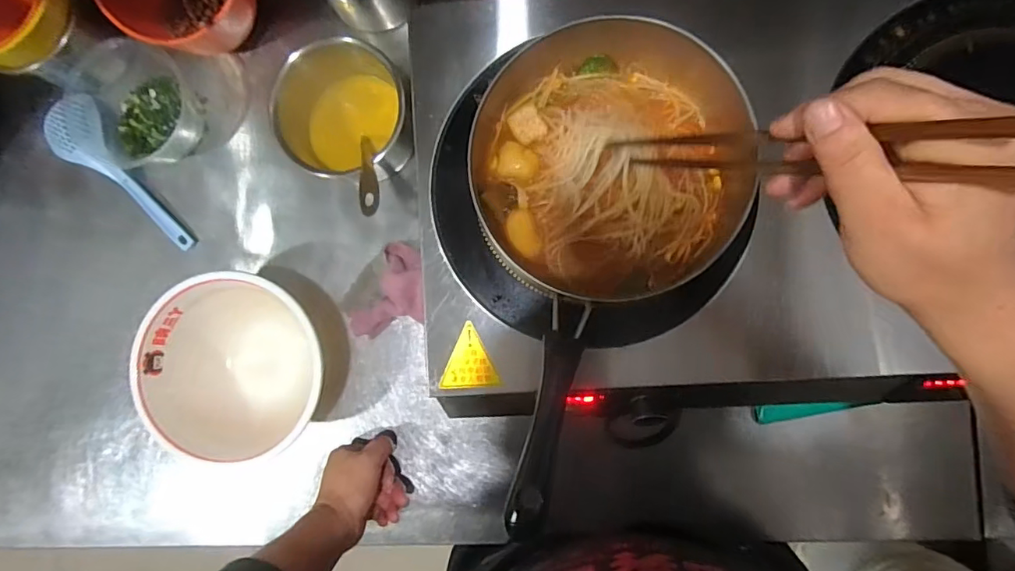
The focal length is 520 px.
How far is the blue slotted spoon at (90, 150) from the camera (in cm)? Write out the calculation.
Edge pixels: (68, 94), (183, 250)
True size across the line of sight ≈ 23.3 cm
Size in the image = √((183 - 68)² + (250 - 94)²) = 194 px
Distance = focal length × true size / size in the image = 520 × 23.3 / 194 = 62.5 cm
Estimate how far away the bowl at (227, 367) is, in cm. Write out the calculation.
Edge pixels: (129, 367), (323, 367)
True size across the line of sight ≈ 21.5 cm
Size in the image = 323 - 129 = 194 px
Distance = focal length × true size / size in the image = 520 × 21.5 / 194 = 57.6 cm
